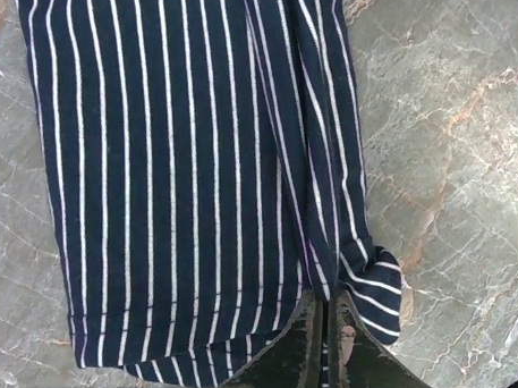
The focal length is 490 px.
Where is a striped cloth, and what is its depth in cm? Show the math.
Location: (189, 59)
Edges: (48, 186), (359, 136)
Span in the image = √((359 − 48)² + (186 − 136)²) = 315 px
True span ≈ 10.2 cm
Depth = focal length × true span ÷ span in the image = 490 × 10.2 ÷ 315 = 15.9 cm
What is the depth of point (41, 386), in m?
0.180
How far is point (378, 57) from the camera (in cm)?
15.1
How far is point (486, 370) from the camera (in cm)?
17.9
